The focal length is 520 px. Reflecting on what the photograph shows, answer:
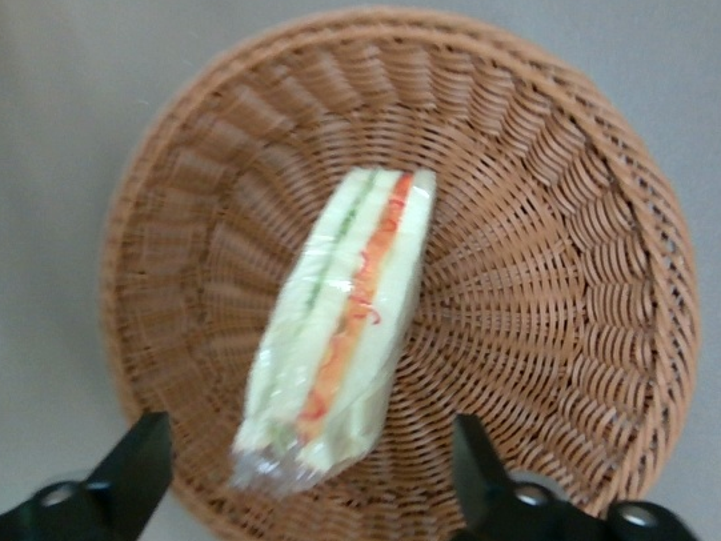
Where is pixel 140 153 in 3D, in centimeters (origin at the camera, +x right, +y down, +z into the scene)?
(-11.5, -6.1, 26.6)

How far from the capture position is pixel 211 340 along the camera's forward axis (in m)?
0.315

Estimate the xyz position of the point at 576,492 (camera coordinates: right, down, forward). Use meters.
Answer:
(0.101, 0.104, 0.245)

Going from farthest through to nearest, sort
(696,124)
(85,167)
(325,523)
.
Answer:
(85,167)
(325,523)
(696,124)

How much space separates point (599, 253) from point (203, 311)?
223mm

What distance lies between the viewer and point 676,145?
0.262 metres

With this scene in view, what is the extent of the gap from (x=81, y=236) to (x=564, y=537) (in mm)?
344

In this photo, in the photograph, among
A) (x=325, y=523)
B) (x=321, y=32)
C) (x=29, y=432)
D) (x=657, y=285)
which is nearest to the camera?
(x=657, y=285)

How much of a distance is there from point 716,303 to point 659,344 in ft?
0.253

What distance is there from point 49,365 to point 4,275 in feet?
0.239

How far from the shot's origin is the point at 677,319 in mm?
216

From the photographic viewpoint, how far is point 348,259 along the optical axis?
8.92 inches

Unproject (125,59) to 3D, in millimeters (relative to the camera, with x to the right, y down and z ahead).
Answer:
(-150, -135, 323)

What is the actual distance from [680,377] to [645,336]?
21 millimetres

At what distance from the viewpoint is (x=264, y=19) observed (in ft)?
0.986

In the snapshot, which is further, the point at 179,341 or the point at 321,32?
the point at 179,341

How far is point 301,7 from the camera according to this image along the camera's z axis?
0.295 meters

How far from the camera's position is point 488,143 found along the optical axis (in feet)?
0.874

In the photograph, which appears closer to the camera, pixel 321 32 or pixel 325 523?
pixel 321 32

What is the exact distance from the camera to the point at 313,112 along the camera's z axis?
0.279 meters

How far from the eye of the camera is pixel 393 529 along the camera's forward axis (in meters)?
0.287

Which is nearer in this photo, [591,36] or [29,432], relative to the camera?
[591,36]

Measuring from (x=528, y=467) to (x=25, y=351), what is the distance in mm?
346
